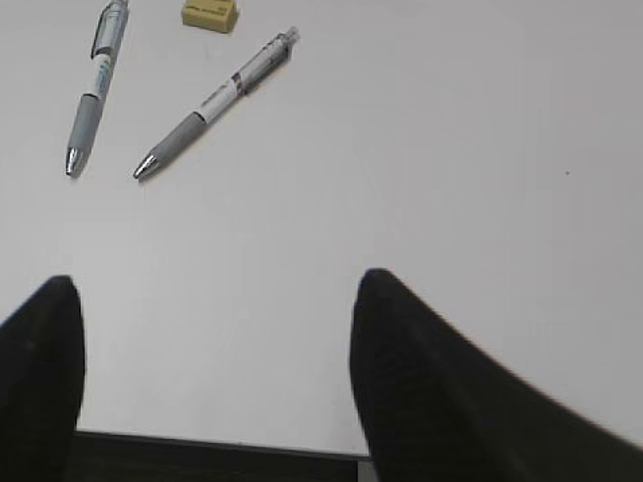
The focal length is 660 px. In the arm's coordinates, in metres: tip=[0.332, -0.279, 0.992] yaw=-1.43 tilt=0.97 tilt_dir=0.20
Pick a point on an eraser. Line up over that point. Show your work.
Eraser: at (213, 12)
Where the gripper would land: (252, 478)
Error right in the picture ≈ -0.015 m
Error up in the picture ≈ 0.280 m
Picture right, in the arm's axes = (cos(yaw), sin(yaw)) = (cos(-1.43), sin(-1.43)) = (0.140, -0.990)
Picture up, in the arm's axes = (-sin(yaw), cos(yaw)) = (0.990, 0.140)
Move = error right × picture right + error up × picture up = -0.015 × (0.140, -0.990) + 0.280 × (0.990, 0.140) = (0.275, 0.054) m
New position = tip + move = (0.332, -0.279) + (0.275, 0.054) = (0.607, -0.225) m
Length of the move = √(0.275² + 0.054²) = 0.280 m
Lined up before moving (within 0.02 m)? 0.280 ≥ 0.02, so no
